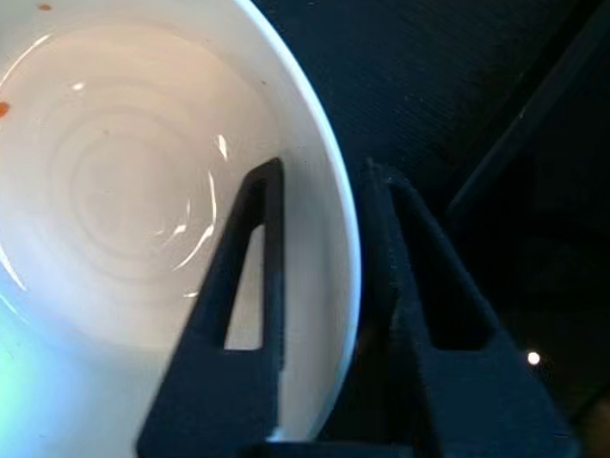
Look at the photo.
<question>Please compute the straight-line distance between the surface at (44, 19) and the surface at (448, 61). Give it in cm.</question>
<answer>around 9.3 cm</answer>
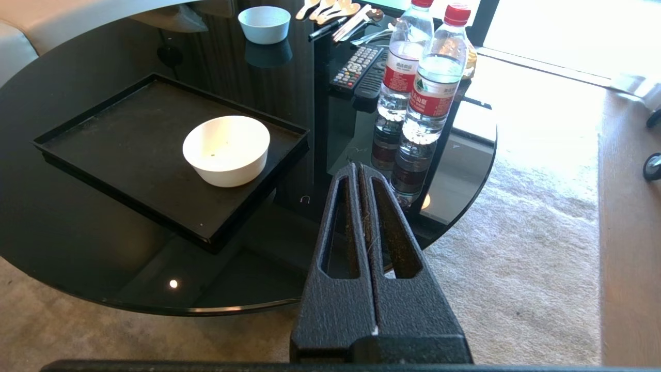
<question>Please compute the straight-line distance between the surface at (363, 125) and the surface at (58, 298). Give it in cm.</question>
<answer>around 84.4 cm</answer>
